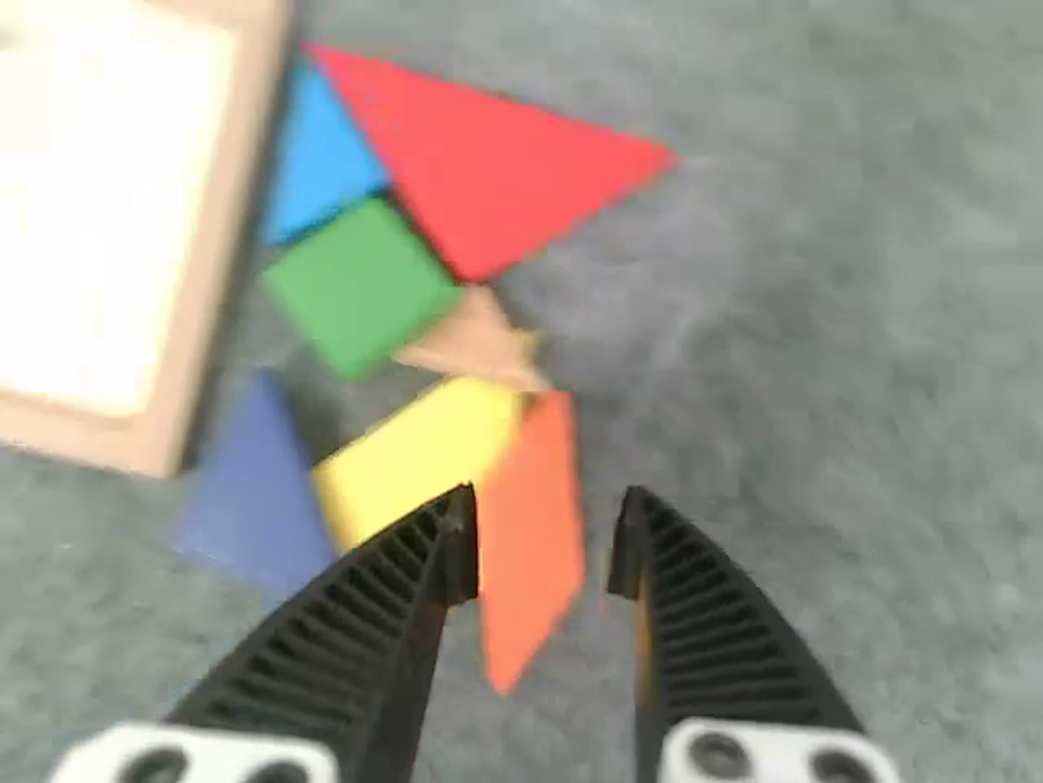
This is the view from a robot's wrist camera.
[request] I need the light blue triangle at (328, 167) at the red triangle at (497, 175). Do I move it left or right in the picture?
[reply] right
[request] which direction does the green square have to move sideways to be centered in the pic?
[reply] right
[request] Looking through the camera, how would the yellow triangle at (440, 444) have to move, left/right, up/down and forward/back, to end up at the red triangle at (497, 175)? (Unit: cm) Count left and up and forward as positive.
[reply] [-1.4, +6.9, +0.7]
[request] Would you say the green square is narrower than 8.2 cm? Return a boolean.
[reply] true
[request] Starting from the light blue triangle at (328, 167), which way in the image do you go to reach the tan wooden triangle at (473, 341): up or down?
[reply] down
